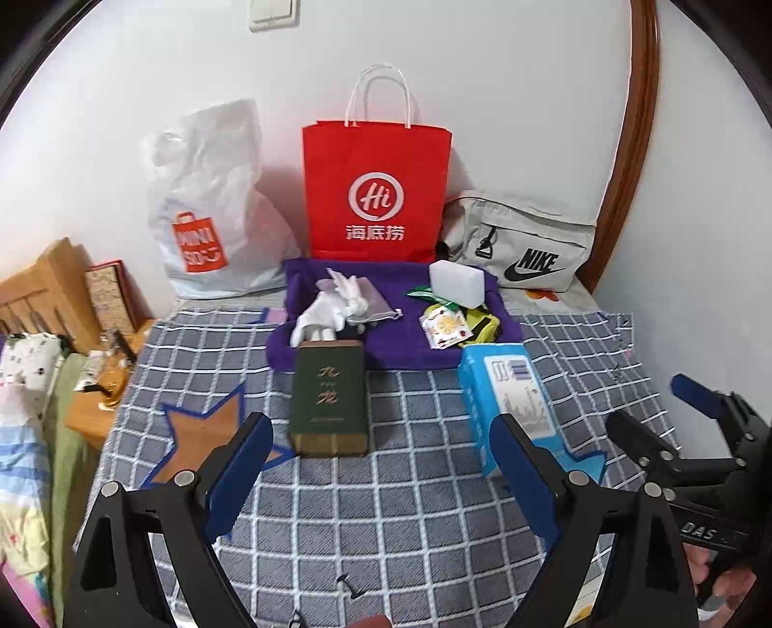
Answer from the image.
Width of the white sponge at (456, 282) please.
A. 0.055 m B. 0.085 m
A
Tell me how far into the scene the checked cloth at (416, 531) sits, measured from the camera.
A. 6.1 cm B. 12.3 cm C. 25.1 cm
C
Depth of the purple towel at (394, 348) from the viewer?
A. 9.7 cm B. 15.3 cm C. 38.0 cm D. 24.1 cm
C
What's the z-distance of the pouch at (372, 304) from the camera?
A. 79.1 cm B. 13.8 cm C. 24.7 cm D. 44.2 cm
D
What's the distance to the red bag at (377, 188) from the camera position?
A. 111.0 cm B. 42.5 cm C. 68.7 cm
B
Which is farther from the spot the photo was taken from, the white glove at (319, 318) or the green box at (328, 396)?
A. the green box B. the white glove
B
